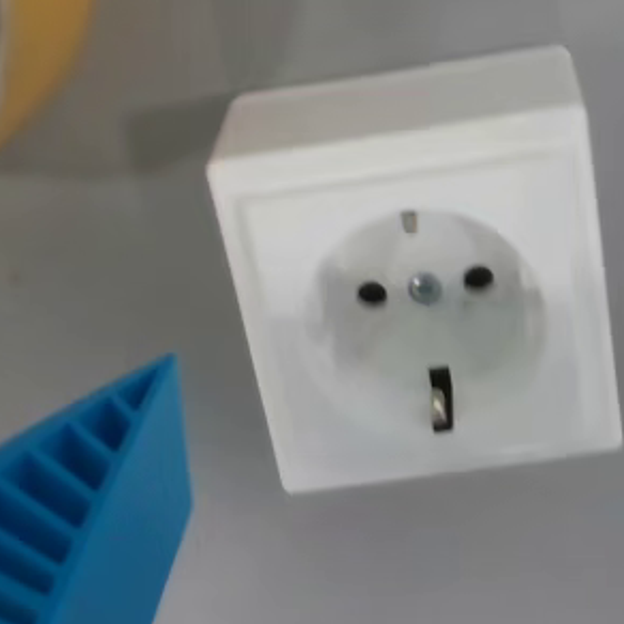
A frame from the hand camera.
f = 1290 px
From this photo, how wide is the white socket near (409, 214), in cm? 6.0 centimeters
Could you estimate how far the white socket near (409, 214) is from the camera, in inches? 8.5 inches
